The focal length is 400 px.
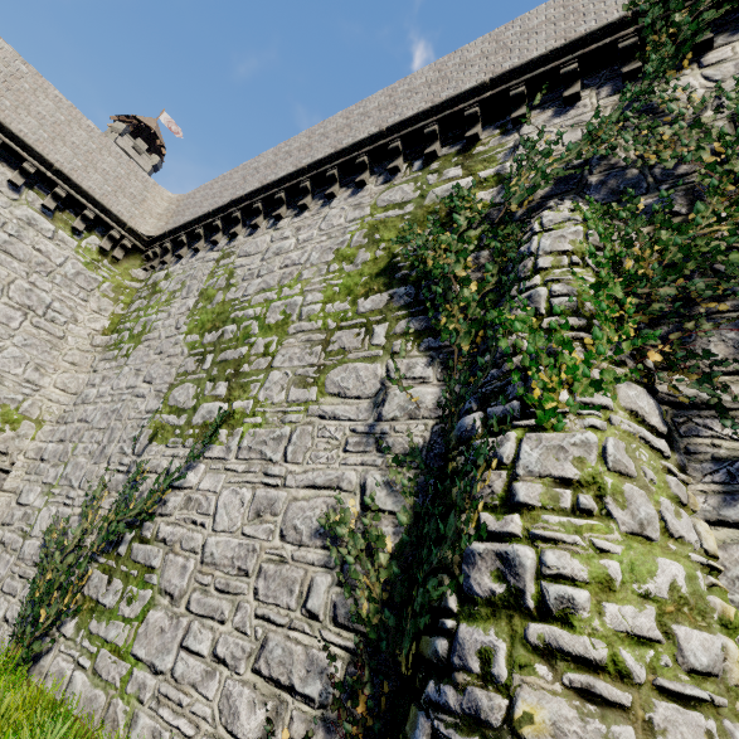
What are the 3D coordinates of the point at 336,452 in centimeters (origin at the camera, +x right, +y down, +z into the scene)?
(-53, 134, 653)

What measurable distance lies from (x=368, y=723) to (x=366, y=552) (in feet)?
5.66

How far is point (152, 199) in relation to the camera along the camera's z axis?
16744 millimetres

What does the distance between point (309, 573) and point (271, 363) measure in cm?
444

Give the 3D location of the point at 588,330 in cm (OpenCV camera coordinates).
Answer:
(261, -47, 476)

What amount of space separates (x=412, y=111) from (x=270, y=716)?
1225cm

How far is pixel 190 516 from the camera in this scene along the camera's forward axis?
24.8ft

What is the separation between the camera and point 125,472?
31.1 feet

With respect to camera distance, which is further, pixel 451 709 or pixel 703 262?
pixel 703 262

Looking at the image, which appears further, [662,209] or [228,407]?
[228,407]

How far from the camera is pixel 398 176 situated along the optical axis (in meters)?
9.91

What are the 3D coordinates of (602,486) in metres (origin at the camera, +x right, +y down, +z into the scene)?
(2.06, 1.03, 3.54)

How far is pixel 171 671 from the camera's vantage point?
6.04 meters

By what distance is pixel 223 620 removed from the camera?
6.03 m

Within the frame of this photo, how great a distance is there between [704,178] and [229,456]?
28.2ft

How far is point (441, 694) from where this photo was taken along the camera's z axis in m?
3.41

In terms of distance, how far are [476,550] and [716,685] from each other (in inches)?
73.7

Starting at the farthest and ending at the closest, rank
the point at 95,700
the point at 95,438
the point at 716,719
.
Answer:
the point at 95,438 → the point at 95,700 → the point at 716,719

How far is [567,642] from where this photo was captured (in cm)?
300

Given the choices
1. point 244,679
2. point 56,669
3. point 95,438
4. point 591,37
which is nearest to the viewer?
point 244,679

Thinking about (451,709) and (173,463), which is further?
(173,463)

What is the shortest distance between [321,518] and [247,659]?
2045 mm

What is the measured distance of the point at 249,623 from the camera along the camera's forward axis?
577 cm
